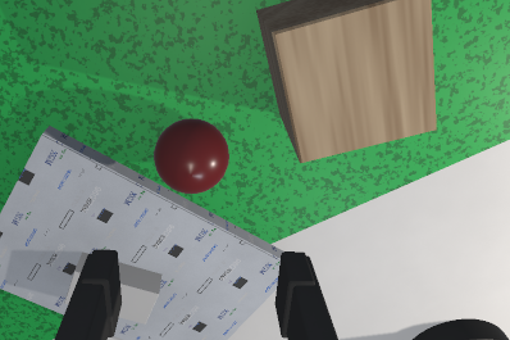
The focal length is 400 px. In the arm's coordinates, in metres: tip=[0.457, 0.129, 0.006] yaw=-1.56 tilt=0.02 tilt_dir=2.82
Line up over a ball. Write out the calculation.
Ball: at (191, 155)
Spot straight below the gripper: (202, 174)
Gap right in the image ≈ -0.006 m
Gap up in the image ≈ 0.010 m
Image right, in the arm's axes = (cos(yaw), sin(yaw)) = (cos(-1.56), sin(-1.56)) = (0.011, -1.000)
Image up, in the arm's axes = (-sin(yaw), cos(yaw)) = (1.000, 0.011)
Move = gap right × image right + gap up × image up = -0.006 × (0.011, -1.000) + 0.010 × (1.000, 0.011) = (0.010, 0.006) m
Goal = tip + move = (0.457, 0.129) + (0.010, 0.006) = (0.467, 0.135) m
Distance to move = √(0.010² + 0.006²) = 0.012 m
Lined up before the move (within 0.02 m)? 0.012 < 0.02, so yes
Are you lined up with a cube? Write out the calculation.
Cube: at (353, 66)
Spot straight below the gripper: (202, 174)
Gap right in the image ≈ 0.061 m
Gap up in the image ≈ 0.065 m
Image right, in the arm's axes = (cos(yaw), sin(yaw)) = (cos(-1.56), sin(-1.56)) = (0.011, -1.000)
Image up, in the arm's axes = (-sin(yaw), cos(yaw)) = (1.000, 0.011)
Move = gap right × image right + gap up × image up = 0.061 × (0.011, -1.000) + 0.065 × (1.000, 0.011) = (0.066, -0.060) m
Goal = tip + move = (0.457, 0.129) + (0.066, -0.060) = (0.523, 0.069) m
Distance to move = √(0.066² + (-0.060)²) = 0.089 m
Lined up (within 0.02 m)? 0.089 ≥ 0.02, so no
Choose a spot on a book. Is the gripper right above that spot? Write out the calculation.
Book: at (145, 232)
Spot straight below the gripper: (202, 174)
Gap right in the image ≈ -0.038 m
Gap up in the image ≈ -0.063 m
Image right, in the arm's axes = (cos(yaw), sin(yaw)) = (cos(-1.56), sin(-1.56)) = (0.011, -1.000)
Image up, in the arm's axes = (-sin(yaw), cos(yaw)) = (1.000, 0.011)
Move = gap right × image right + gap up × image up = -0.038 × (0.011, -1.000) + (-0.063) × (1.000, 0.011) = (-0.063, 0.037) m
Goal = tip + move = (0.457, 0.129) + (-0.063, 0.037) = (0.394, 0.166) m
Distance to move = √((-0.063)² + 0.037²) = 0.073 m
Lined up (within 0.02 m)? 0.073 ≥ 0.02, so no
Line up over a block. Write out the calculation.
Block: at (133, 290)
Spot straight below the gripper: (202, 174)
Gap right in the image ≈ -0.044 m
Gap up in the image ≈ -0.095 m
Image right, in the arm's axes = (cos(yaw), sin(yaw)) = (cos(-1.56), sin(-1.56)) = (0.011, -1.000)
Image up, in the arm's axes = (-sin(yaw), cos(yaw)) = (1.000, 0.011)
Move = gap right × image right + gap up × image up = -0.044 × (0.011, -1.000) + (-0.095) × (1.000, 0.011) = (-0.095, 0.043) m
Goal = tip + move = (0.457, 0.129) + (-0.095, 0.043) = (0.362, 0.172) m
Distance to move = √((-0.095)² + 0.043²) = 0.104 m
Lined up before the move (within 0.02 m)? 0.104 ≥ 0.02, so no
